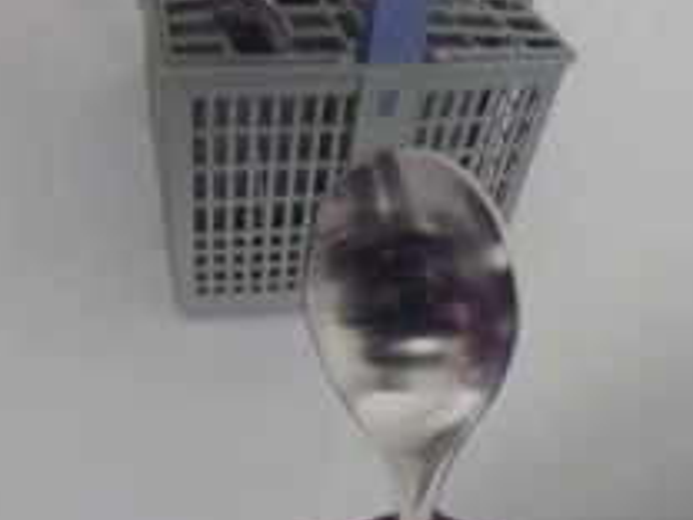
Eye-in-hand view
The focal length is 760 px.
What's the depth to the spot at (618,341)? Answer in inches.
The spot at (618,341) sits about 12.8in away.

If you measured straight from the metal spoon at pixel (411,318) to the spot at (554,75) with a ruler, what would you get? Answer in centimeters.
Around 20.9cm.

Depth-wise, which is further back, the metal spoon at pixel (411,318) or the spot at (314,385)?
My answer is the spot at (314,385).

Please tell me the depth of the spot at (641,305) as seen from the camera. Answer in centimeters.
About 34.6cm.

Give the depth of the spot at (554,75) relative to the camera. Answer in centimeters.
It's about 26.9cm away.

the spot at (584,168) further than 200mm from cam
yep

